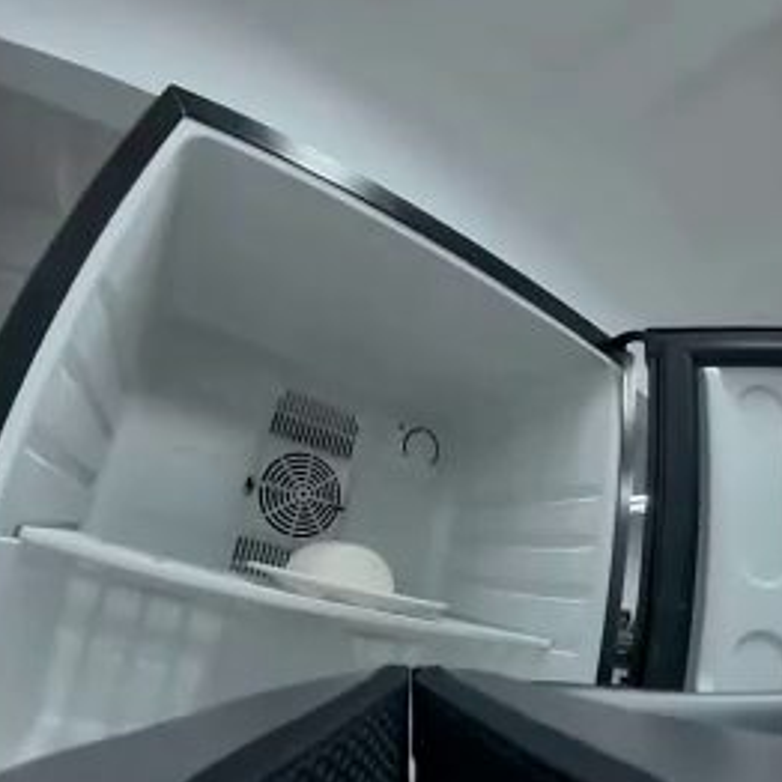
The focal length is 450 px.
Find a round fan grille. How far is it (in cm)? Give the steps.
Location: (299, 493)
Edges: (258, 495), (338, 495)
Size in pixels = 338 - 258 = 80 px
Physical size ≈ 7.7 cm
Distance from the camera = focal length · physical size / size in pixels = 450 · 7.7 / 80 = 43.3 cm
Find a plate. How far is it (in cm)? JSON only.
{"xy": [305, 583], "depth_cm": 28.1}
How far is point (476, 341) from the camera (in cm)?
36.8
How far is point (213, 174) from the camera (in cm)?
24.1
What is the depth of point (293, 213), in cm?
26.8
